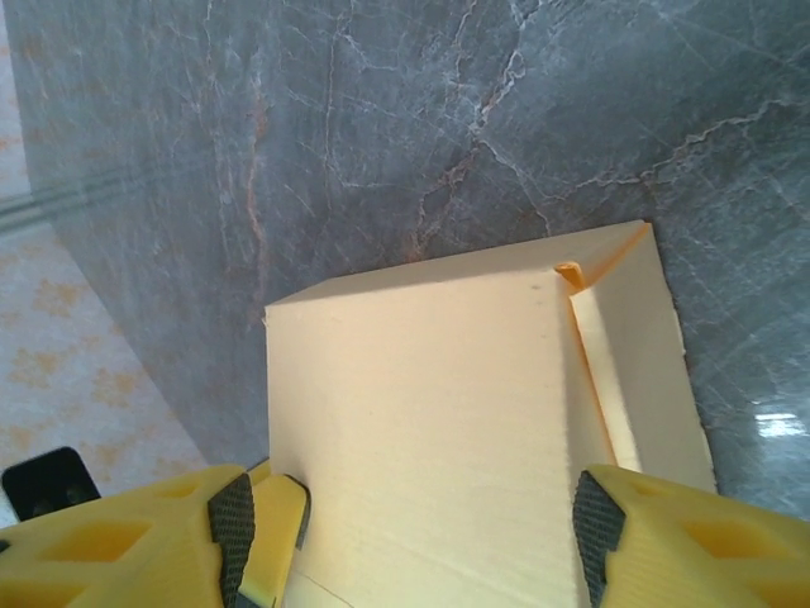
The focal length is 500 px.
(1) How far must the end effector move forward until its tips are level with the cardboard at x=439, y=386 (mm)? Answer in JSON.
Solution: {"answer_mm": 41}
